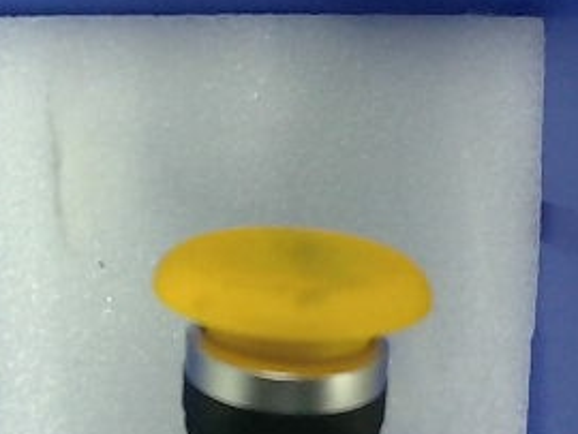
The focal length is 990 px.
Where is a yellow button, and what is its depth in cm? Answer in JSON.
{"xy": [279, 296], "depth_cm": 14.9}
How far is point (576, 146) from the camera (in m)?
0.247
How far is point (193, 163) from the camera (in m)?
0.268
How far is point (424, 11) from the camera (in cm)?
26.9
